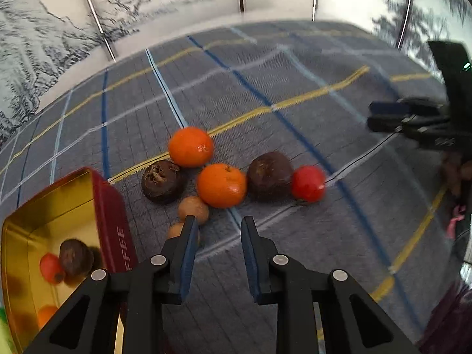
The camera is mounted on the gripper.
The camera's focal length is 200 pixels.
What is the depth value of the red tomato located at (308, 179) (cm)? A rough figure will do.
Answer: About 15 cm
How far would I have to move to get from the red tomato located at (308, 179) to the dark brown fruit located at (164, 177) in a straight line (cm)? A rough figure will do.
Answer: About 12 cm
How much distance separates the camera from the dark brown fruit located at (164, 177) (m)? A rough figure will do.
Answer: About 0.16 m
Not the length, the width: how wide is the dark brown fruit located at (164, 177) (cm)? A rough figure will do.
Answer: About 4 cm
